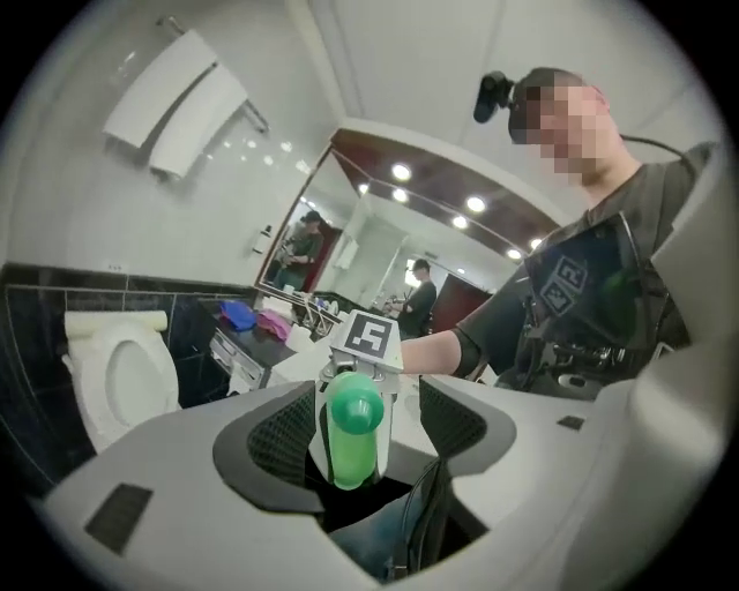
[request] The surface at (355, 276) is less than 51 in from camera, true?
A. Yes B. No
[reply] B
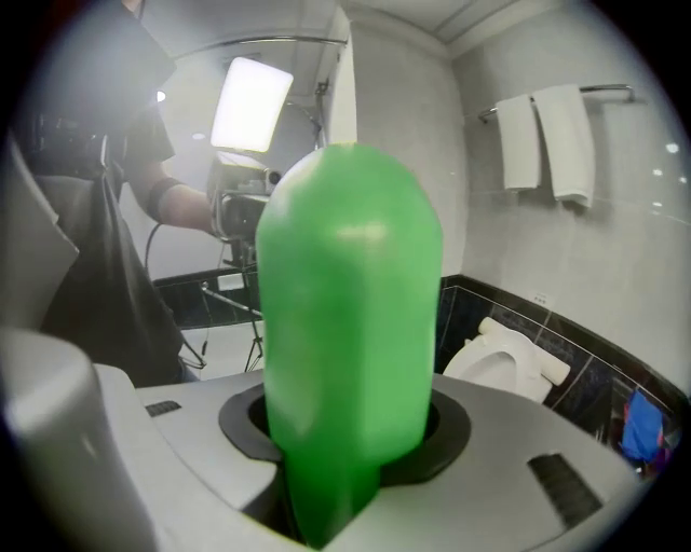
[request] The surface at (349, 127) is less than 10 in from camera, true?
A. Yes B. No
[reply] B
